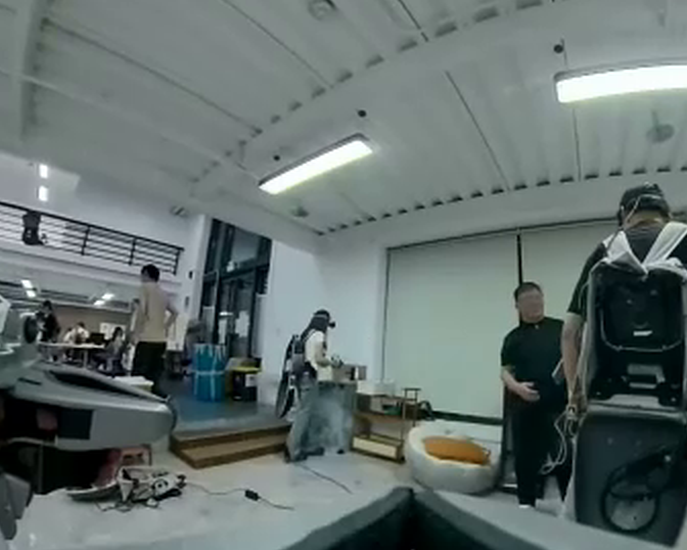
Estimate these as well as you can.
the spot at x=553, y=252 camera depth (meters): 2.90
the spot at x=283, y=277 depth value (meters): 5.42
camera range to the spot at x=281, y=230 (meters): 4.50
the spot at x=283, y=264 behind the spot at x=561, y=264 (depth) (meters): 2.69
the spot at x=230, y=109/the spot at x=381, y=160 farther from lens: spot at x=381, y=160
straight-line distance the spot at x=230, y=109 to the spot at x=553, y=252 (meters): 3.39
